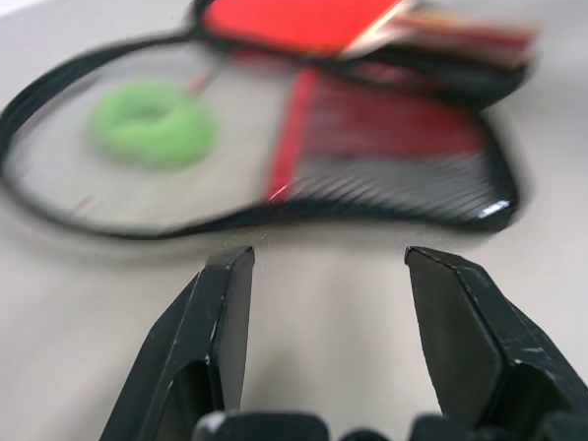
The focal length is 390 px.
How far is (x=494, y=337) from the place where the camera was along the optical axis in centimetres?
6.3

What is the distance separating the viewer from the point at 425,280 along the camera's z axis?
3.63 inches

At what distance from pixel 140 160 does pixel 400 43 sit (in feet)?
0.640

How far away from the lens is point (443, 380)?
78 millimetres

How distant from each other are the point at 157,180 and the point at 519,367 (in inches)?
7.43

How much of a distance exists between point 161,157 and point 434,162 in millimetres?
146

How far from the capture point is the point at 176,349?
0.062 m

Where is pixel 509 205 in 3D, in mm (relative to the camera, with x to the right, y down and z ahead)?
(102, -7, 180)

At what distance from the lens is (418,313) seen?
0.315 ft

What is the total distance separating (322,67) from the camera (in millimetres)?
260

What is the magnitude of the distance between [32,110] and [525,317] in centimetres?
29.1

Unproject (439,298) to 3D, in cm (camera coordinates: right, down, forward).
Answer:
(3.1, 1.7, 8.3)

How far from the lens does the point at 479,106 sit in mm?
237

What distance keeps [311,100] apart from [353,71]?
0.131 feet

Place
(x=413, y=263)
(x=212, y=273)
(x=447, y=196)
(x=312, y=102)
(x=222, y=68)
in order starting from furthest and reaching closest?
(x=222, y=68) → (x=312, y=102) → (x=447, y=196) → (x=413, y=263) → (x=212, y=273)

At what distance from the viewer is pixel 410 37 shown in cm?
27.4

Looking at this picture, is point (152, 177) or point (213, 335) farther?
point (152, 177)

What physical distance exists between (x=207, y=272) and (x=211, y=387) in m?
0.023

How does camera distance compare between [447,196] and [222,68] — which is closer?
[447,196]

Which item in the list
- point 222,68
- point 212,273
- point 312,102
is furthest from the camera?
point 222,68

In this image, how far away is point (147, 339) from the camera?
0.066m

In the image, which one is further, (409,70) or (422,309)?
(409,70)

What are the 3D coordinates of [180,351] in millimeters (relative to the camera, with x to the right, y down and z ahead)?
(-18, 21, 62)
